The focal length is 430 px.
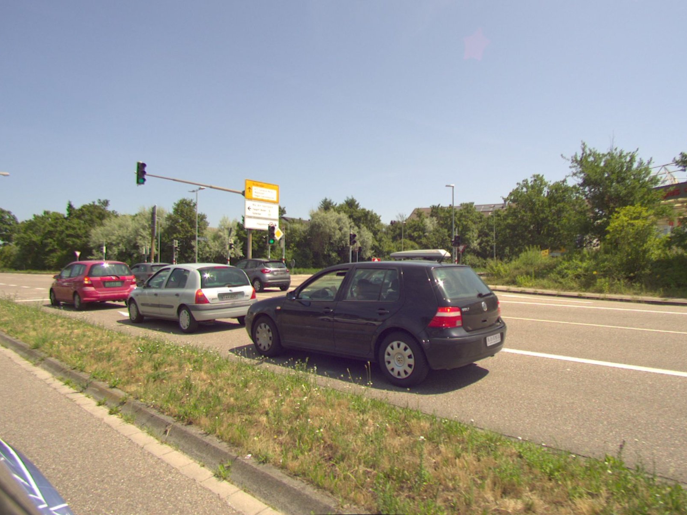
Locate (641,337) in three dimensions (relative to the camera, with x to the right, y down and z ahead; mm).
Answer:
(5431, 1416, 7555)

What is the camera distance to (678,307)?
42.1 feet

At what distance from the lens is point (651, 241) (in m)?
18.6

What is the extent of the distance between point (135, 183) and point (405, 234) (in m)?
52.0

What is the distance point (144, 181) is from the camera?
23.2 meters

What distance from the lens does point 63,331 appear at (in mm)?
8041

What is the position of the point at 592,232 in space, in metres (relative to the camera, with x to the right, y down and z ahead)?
(14.85, -1.42, 24.83)

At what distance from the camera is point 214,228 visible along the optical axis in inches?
2343

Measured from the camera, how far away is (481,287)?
5064 mm

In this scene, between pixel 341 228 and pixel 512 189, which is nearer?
pixel 512 189

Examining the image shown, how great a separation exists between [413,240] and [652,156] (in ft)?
160

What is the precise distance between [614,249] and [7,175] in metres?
47.0

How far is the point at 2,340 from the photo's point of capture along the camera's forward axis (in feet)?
26.8

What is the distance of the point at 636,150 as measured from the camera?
2314 cm

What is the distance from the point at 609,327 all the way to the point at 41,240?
3137 inches

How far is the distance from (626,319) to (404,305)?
790 cm

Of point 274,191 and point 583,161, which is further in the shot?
point 274,191

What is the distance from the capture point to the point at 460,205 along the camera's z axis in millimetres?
77345

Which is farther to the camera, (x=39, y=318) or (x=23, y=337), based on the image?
(x=39, y=318)

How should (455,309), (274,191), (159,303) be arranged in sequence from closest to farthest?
(455,309) < (159,303) < (274,191)

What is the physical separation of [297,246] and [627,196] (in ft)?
155

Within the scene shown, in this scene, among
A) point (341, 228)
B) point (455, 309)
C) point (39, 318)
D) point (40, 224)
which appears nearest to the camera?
point (455, 309)

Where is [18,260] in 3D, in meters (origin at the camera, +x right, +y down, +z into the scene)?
(-51.95, 0.52, 71.14)
